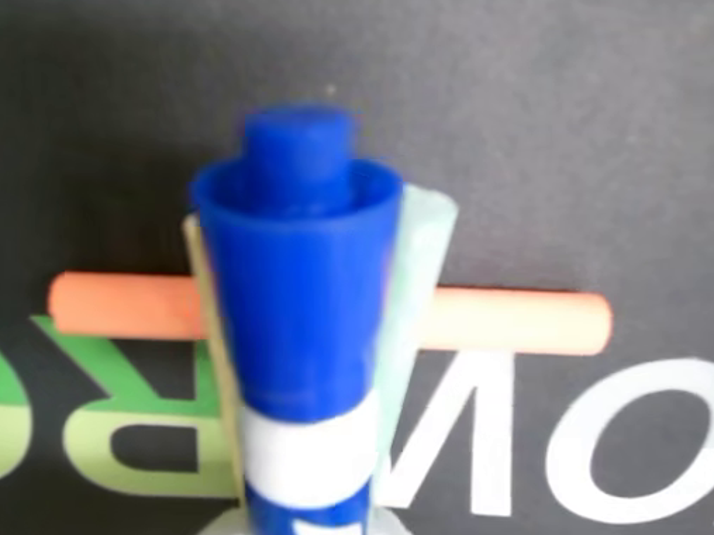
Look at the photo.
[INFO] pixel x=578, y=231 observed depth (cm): 7.2
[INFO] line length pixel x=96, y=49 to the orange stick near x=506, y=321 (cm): 6.2
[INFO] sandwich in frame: No.
